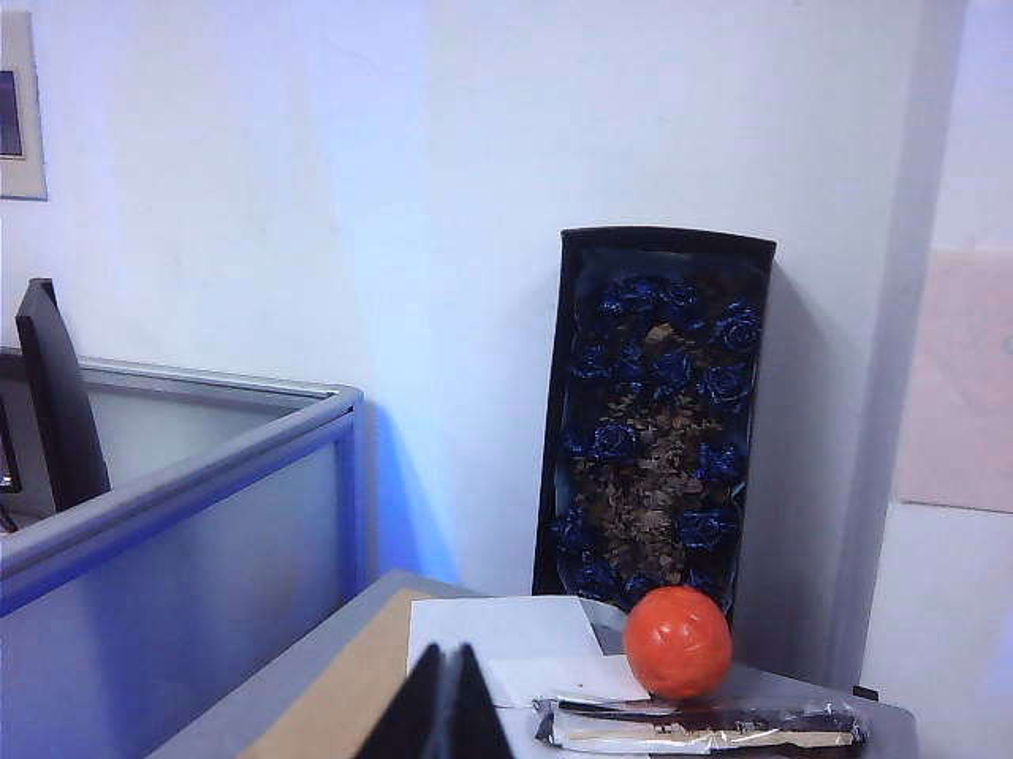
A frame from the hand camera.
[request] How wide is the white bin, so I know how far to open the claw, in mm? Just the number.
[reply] no white bin in this image
[request] Is there an orange ball in view? Write 1 for yes and 0 for no.
[reply] 1
